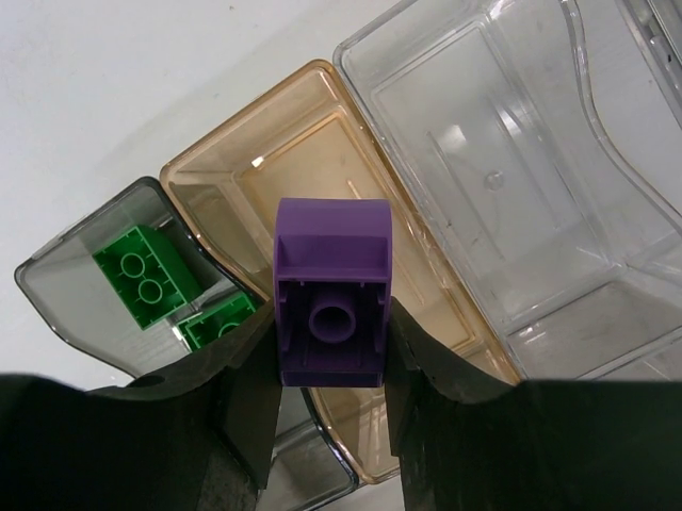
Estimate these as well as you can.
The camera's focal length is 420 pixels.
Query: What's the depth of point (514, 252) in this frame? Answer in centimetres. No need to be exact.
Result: ~22 cm
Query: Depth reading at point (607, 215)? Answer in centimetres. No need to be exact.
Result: ~21 cm
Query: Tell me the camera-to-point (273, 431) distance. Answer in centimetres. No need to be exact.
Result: ~12 cm
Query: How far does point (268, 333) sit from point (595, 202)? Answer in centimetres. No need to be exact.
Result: ~18 cm
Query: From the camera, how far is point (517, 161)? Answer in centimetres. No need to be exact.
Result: ~21 cm
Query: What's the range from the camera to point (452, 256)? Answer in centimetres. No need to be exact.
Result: ~22 cm
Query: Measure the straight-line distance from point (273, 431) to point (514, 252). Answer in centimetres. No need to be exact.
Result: ~16 cm
